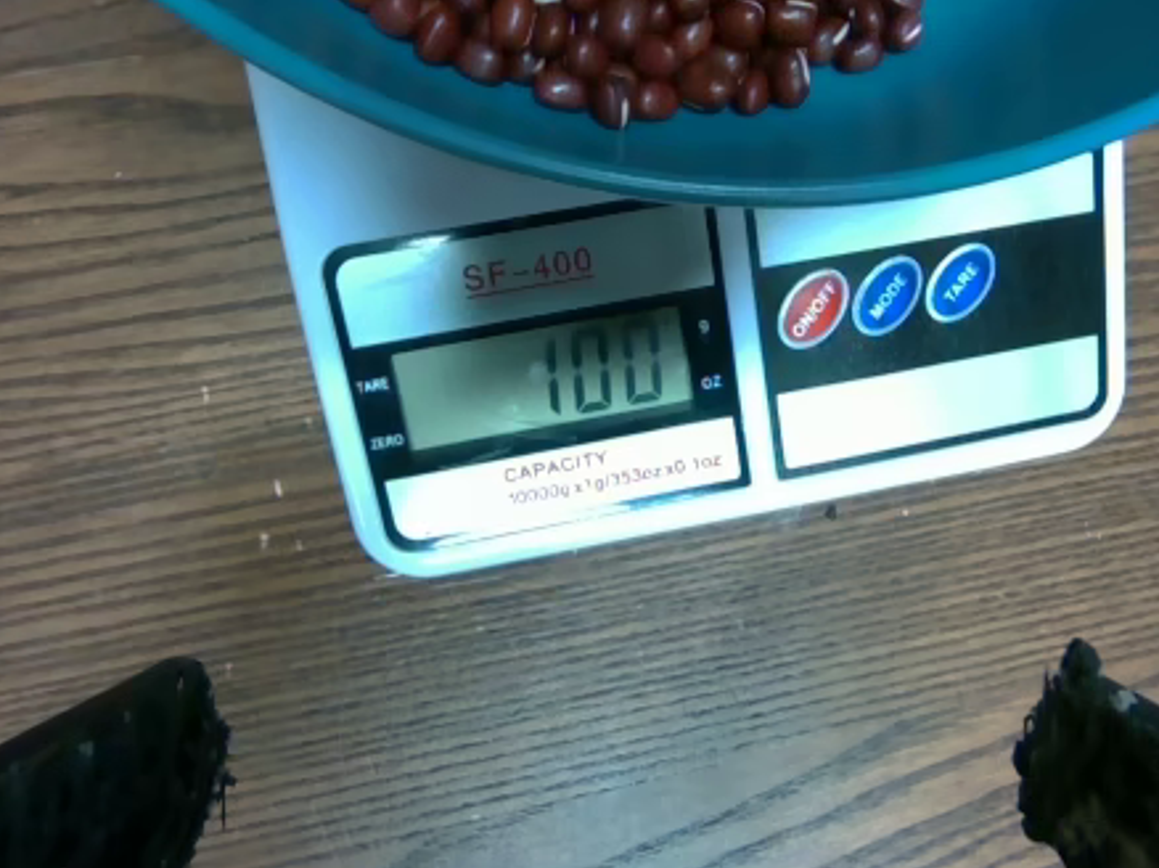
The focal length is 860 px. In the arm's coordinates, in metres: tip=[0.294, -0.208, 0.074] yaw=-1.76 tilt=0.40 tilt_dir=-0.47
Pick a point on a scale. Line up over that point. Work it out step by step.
Scale: pixel (620, 369)
Spot straight below the gripper: (595, 555)
Error right in the picture ≈ 0.003 m
Error up in the picture ≈ 0.035 m
Picture right, in the arm's axes = (cos(yaw), sin(yaw)) = (cos(-1.76), sin(-1.76)) = (-0.188, -0.982)
Picture up, in the arm's axes = (-sin(yaw), cos(yaw)) = (0.982, -0.188)
Move = error right × picture right + error up × picture up = 0.003 × (-0.188, -0.982) + 0.035 × (0.982, -0.188) = (0.034, -0.010) m
Target = tip + move = (0.294, -0.208) + (0.034, -0.010) = (0.328, -0.218) m
Length of the move = √(0.034² + (-0.010)²) = 0.035 m
Already lined up (within 0.02 m)? 0.035 ≥ 0.02, so no
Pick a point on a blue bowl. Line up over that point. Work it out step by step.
Blue bowl: pixel (1107, 22)
Spot straight below the gripper: (595, 555)
Error right in the picture ≈ 0.055 m
Error up in the picture ≈ 0.079 m
Picture right, in the arm's axes = (cos(yaw), sin(yaw)) = (cos(-1.76), sin(-1.76)) = (-0.188, -0.982)
Picture up, in the arm's axes = (-sin(yaw), cos(yaw)) = (0.982, -0.188)
Move = error right × picture right + error up × picture up = 0.055 × (-0.188, -0.982) + 0.079 × (0.982, -0.188) = (0.067, -0.069) m
Target = tip + move = (0.294, -0.208) + (0.067, -0.069) = (0.361, -0.277) m
Length of the move = √(0.067² + (-0.069)²) = 0.096 m
Already lined up (within 0.02 m)? 0.096 ≥ 0.02, so no
